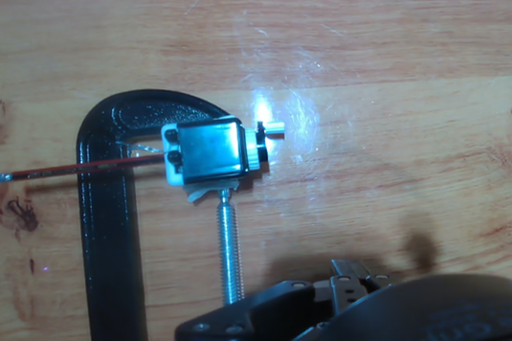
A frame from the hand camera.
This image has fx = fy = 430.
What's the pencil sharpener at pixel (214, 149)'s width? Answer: About 45 mm.
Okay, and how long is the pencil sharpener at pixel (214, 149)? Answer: About 75 mm.
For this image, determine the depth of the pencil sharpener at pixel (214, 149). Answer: About 308 mm.
